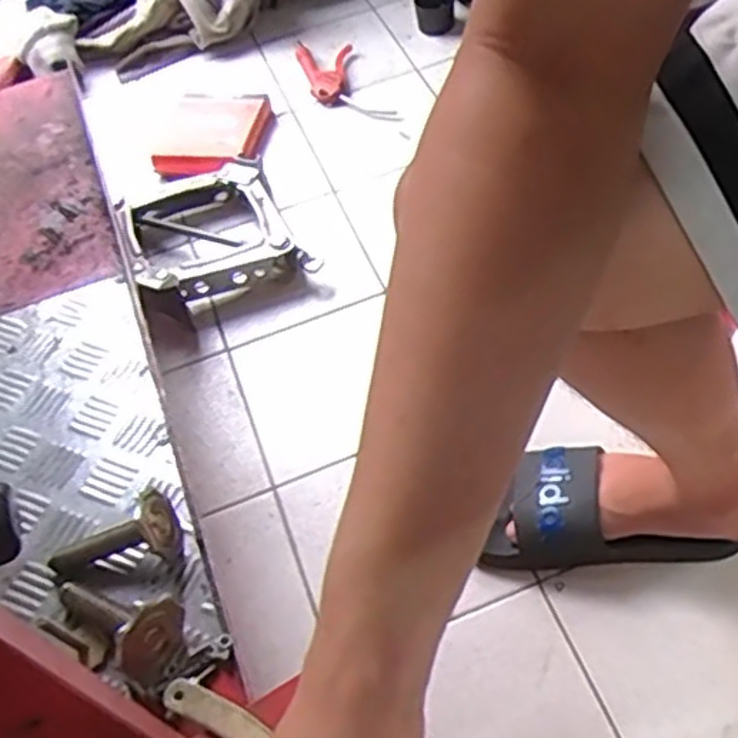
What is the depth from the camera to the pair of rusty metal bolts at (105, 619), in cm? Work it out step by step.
Opposite edges: (143, 491), (142, 693)
Actual span parallel to the image plane ~ 13.9 cm
Span in pixels = sqrt((143 - 142)**2 + (693 - 491)**2) = 202 px
Focal length ~ 840 px
Distance = focal length * actual span / span in pixels = 840 * 13.9 / 202 = 57.8 cm
